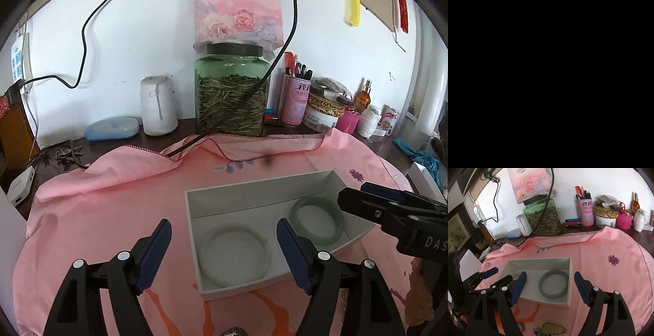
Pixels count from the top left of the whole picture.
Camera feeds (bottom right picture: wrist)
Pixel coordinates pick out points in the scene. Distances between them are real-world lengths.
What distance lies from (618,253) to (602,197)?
0.695ft

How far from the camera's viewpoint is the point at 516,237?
0.434 meters

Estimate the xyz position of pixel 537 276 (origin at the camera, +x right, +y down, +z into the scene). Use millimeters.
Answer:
(-35, 63, 204)

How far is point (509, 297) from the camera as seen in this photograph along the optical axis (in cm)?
6.3

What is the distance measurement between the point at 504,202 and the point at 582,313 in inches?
22.42

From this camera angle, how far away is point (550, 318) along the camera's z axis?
0.388 feet

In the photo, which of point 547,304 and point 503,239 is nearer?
point 547,304

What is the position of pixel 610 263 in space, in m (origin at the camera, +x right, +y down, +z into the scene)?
(0.153, 0.026, 0.156)

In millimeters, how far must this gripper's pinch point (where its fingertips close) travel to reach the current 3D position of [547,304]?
66

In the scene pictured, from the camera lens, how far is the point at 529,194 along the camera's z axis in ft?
0.623

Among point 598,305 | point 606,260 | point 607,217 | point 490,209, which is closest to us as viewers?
point 598,305

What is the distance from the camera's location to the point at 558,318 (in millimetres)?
115

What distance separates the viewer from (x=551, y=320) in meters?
0.115

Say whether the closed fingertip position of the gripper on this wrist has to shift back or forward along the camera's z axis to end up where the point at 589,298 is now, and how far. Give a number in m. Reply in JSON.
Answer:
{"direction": "back", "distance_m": 0.073}

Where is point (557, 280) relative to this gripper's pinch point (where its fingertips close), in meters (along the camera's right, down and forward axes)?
(0.016, 0.028, 0.047)

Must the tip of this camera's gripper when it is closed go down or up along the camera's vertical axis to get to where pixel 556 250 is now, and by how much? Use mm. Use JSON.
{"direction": "up", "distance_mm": 42}

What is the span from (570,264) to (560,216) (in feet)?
0.970

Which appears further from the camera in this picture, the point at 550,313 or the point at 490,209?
the point at 490,209

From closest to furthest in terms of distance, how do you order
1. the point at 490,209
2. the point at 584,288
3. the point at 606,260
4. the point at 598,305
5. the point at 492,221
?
1. the point at 598,305
2. the point at 584,288
3. the point at 606,260
4. the point at 490,209
5. the point at 492,221

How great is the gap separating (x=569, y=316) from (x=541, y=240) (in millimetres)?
248

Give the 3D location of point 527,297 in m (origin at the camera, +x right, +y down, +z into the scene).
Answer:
(-0.055, 0.111, 0.167)

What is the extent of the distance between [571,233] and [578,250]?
0.081 meters

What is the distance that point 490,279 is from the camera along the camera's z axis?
0.819ft

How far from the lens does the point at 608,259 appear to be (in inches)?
6.49

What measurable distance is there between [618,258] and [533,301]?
0.235m

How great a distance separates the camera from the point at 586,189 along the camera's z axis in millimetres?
227

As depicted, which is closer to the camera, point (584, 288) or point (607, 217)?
point (584, 288)
